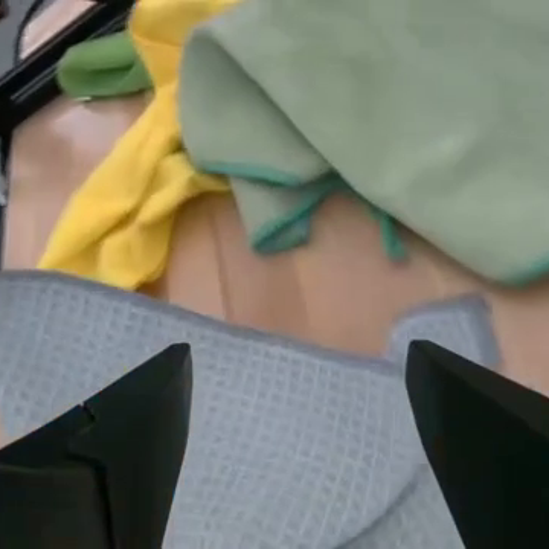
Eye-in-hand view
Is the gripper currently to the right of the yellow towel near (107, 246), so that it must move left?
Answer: yes
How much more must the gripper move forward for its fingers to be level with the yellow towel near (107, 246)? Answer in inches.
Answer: 10.3 in
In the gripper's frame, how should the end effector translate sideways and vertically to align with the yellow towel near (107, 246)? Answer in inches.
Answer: 4.6 in left / 2.1 in down
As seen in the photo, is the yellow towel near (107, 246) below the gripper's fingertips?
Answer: no
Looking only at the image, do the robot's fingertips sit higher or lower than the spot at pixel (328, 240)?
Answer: lower
